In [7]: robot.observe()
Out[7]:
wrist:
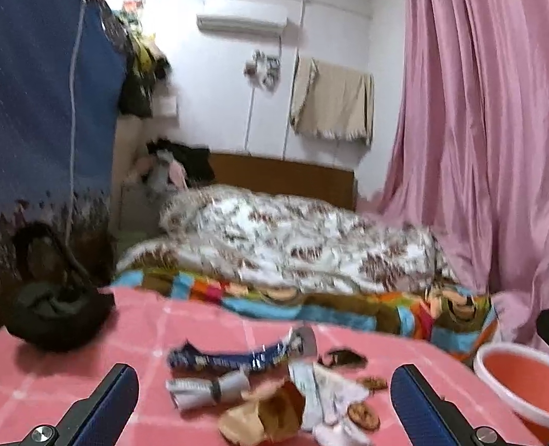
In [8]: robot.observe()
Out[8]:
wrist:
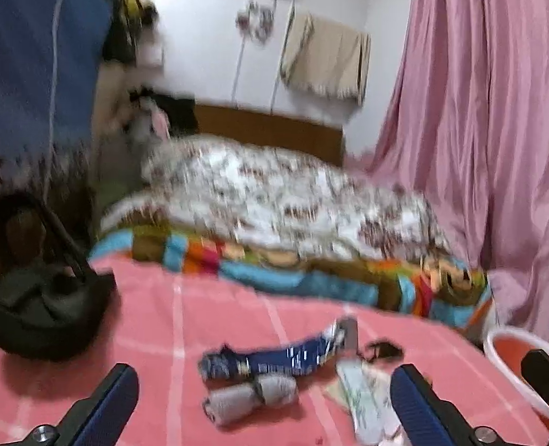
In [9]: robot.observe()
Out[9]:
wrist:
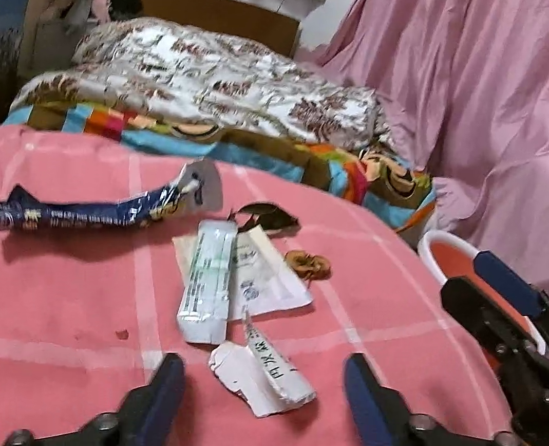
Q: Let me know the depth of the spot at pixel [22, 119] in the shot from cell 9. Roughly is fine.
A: Approximately 41 centimeters
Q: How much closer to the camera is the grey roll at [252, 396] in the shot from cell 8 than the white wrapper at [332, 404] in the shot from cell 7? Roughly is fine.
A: 5 centimeters
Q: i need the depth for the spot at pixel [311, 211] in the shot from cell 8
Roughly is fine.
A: Approximately 106 centimeters
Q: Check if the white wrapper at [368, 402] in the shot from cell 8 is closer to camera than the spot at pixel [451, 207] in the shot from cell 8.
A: Yes
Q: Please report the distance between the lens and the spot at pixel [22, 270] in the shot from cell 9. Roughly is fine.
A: Approximately 12 centimeters
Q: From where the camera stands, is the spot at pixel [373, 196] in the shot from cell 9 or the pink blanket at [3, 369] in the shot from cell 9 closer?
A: The pink blanket at [3, 369] in the shot from cell 9
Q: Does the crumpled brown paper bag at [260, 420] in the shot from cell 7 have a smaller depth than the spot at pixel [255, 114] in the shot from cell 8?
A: Yes
